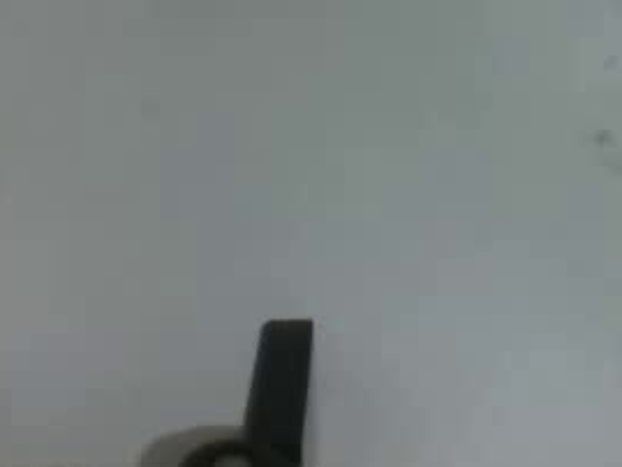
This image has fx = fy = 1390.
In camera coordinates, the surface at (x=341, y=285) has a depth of 31 centimeters.
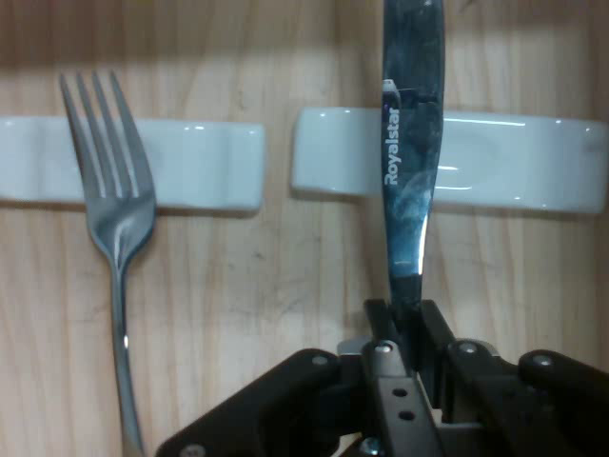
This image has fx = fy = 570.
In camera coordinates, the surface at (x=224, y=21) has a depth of 23 centimeters.
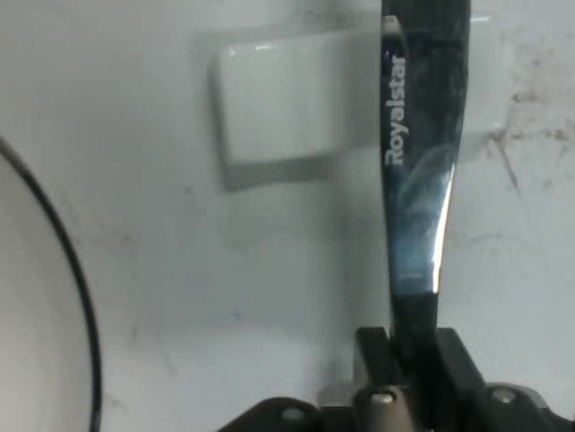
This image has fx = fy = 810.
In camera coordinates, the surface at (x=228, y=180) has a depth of 22 centimeters.
